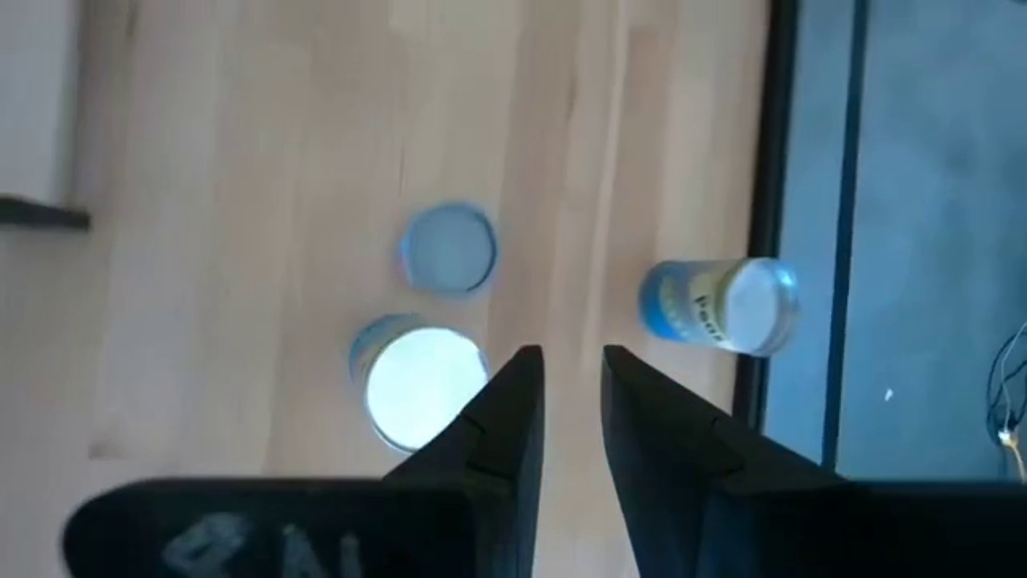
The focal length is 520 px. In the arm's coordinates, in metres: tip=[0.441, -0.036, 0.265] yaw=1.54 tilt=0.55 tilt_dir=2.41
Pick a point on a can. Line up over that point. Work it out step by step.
Can: at (718, 304)
Going straight down, the gripper lands at: (411, 336)
Error right in the picture: about 0.208 m
Error up in the picture: about 0.018 m
Picture right, in the arm's axes = (cos(yaw), sin(yaw)) = (cos(1.54), sin(1.54)) = (0.031, 1.000)
Picture up, in the arm's axes = (-sin(yaw), cos(yaw)) = (-1.000, 0.031)
Move = error right * picture right + error up * picture up = 0.208 * (0.031, 1.000) + 0.018 * (-1.000, 0.031) = (-0.012, 0.209) m
Goal = tip + move = (0.441, -0.036) + (-0.012, 0.209) = (0.429, 0.173) m
Length of the move = sqrt((-0.012)^2 + 0.209^2) = 0.209 m
Lined up already (within 0.02 m)? 0.209 >= 0.02, so no
